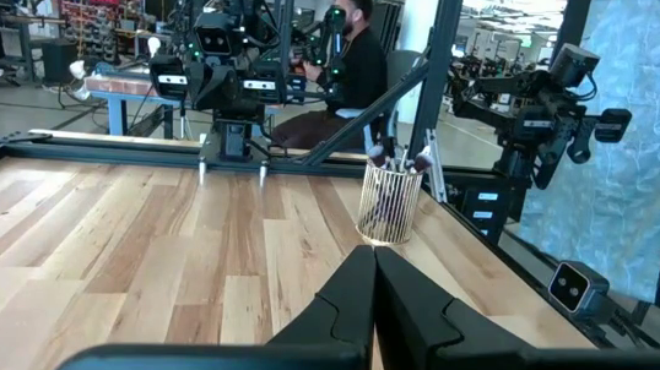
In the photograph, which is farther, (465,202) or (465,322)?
(465,202)

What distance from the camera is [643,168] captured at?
1.992 m

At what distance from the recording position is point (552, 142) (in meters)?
0.812

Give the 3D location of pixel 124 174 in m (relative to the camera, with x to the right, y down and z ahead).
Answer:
(-0.332, -0.016, 0.653)

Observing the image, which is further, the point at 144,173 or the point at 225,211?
the point at 144,173

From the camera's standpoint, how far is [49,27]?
364.0 cm

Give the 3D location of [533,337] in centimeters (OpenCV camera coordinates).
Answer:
(20.3, 15.2, 38.1)

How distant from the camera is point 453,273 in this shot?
1.576 feet

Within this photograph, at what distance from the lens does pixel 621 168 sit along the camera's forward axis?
2.080 meters

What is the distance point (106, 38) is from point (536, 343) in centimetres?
409.3

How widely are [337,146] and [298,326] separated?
2.290ft

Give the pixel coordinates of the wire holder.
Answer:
(385, 210)

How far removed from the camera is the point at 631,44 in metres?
2.043

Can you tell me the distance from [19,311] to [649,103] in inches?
100.01

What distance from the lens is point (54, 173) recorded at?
62.1 cm

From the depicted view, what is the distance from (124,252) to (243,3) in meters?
0.378

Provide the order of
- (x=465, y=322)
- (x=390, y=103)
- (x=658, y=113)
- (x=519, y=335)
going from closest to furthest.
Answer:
(x=465, y=322) < (x=519, y=335) < (x=390, y=103) < (x=658, y=113)

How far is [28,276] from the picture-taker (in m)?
0.380
